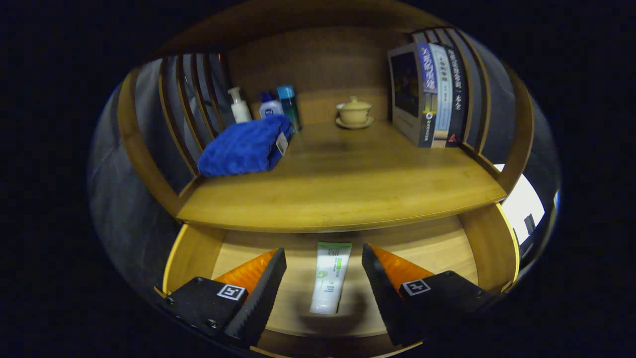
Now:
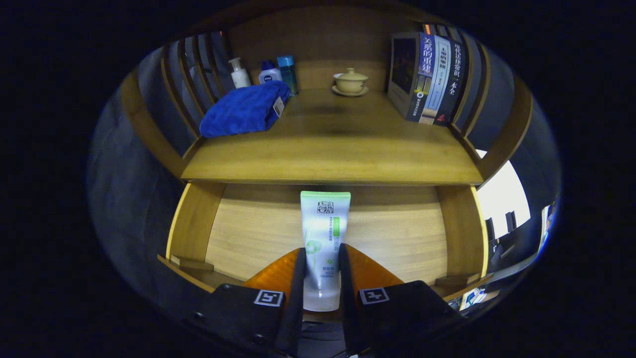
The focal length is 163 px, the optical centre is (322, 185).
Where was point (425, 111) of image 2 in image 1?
[436, 134]
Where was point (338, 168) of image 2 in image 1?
[357, 210]
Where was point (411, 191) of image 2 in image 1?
[433, 223]
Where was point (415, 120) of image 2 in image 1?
[427, 145]
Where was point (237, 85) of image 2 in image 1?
[238, 120]
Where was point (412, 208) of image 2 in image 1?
[437, 241]
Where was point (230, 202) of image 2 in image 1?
[233, 247]
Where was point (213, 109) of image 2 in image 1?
[212, 145]
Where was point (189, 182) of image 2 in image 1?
[185, 223]
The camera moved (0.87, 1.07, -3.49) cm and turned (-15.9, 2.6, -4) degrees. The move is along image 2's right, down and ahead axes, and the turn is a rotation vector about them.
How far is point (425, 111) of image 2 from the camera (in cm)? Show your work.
In image 1: (436, 134)
Lens distortion: too large to triangulate
Estimated depth ~ 25.1 cm
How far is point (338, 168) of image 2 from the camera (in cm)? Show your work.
In image 1: (357, 210)
Lens distortion: small
With the camera's turn undone = (357, 210) rotated by (15.9, -2.6, 4) degrees = (349, 167)
Shift in x = 349 - 338 = 11 px
Pixels from centre = 349 - 322 = 27 px
Depth = (focal length * move right - pixels from centre * move ahead) / shift = (163 * 0.87 - 27 * (-3.49)) / 11 = (141.81 - (-94.23)) / 11 = 236.04 / 11 = 21.5 cm
